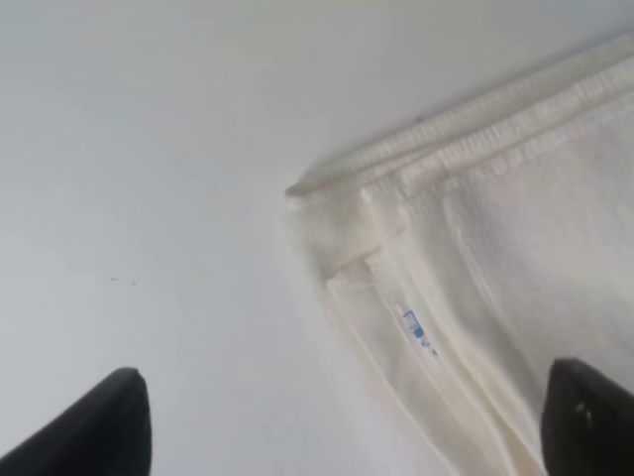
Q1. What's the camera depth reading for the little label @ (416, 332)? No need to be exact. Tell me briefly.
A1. Depth: 0.26 m.

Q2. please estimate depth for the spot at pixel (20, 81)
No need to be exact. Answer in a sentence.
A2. The spot at pixel (20, 81) sits about 0.27 m away.

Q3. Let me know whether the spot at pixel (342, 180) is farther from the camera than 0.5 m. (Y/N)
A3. N

